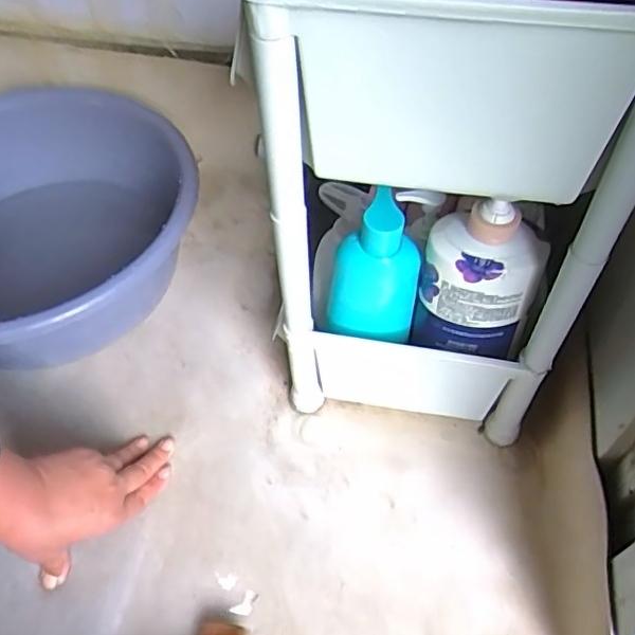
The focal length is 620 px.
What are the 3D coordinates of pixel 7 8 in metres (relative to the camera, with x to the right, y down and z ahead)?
(-0.388, -0.386, 0.771)

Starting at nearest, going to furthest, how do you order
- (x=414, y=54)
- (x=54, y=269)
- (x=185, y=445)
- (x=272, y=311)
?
(x=414, y=54), (x=185, y=445), (x=272, y=311), (x=54, y=269)

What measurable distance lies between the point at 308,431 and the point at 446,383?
0.149 metres

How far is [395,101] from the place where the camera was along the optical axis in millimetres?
335

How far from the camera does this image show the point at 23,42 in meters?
0.784

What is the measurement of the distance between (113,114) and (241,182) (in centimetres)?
18.1

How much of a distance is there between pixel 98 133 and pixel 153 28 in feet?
0.470

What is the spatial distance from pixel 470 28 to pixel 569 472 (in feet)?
1.280

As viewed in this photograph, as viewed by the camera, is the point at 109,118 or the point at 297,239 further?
the point at 109,118

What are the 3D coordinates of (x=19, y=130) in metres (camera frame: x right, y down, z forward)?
(-0.355, -0.223, 0.734)

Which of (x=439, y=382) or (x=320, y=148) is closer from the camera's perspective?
(x=320, y=148)

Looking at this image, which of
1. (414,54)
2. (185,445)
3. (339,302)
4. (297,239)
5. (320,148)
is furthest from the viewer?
(185,445)

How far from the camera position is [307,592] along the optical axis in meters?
0.526

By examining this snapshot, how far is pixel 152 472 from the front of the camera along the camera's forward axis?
571 mm

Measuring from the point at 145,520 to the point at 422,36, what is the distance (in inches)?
18.20

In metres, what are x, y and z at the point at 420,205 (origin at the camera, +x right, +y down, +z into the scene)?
(0.089, -0.097, 0.534)

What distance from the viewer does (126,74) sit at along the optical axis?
794 millimetres

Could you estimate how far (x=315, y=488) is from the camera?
577mm

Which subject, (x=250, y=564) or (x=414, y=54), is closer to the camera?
(x=414, y=54)

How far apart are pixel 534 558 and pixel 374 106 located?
41.7 cm

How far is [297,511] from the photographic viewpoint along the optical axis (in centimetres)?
56.5

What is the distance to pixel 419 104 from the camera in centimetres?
33.2

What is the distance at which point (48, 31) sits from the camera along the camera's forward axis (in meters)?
0.780
